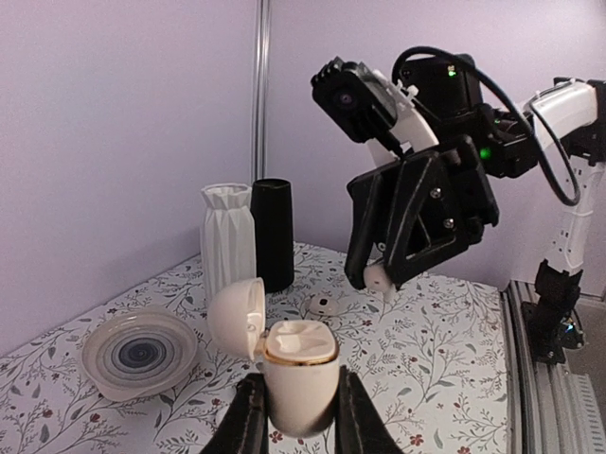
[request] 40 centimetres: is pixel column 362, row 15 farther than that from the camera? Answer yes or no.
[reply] Yes
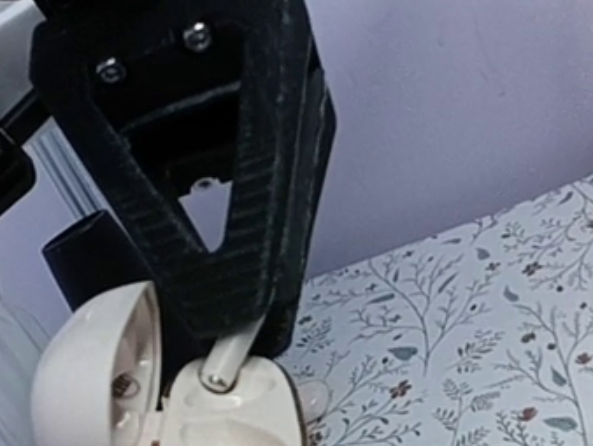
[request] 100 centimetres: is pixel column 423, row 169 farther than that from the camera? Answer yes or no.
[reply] No
